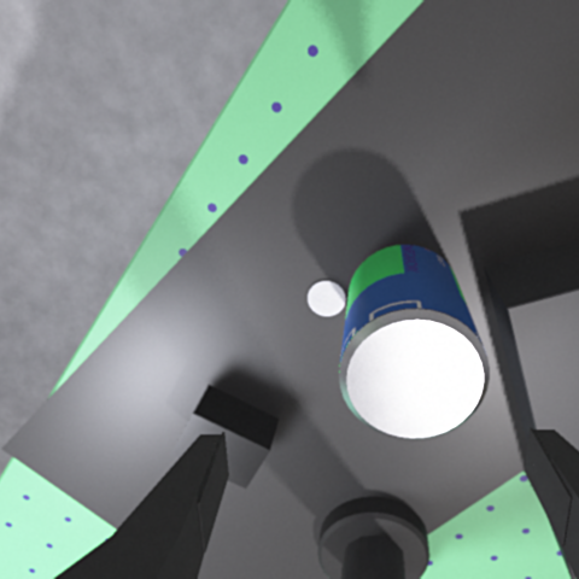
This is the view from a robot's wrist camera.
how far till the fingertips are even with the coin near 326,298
Roughly 19.8 cm.
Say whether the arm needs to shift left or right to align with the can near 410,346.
Right, that's it.
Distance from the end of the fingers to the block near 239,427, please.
I estimate 22.5 cm.
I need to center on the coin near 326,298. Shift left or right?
For the coin near 326,298, it's left.
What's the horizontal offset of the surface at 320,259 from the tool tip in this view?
Just about 2.6 cm to the left.
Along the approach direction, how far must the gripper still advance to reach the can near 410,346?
Close to 8.6 cm.
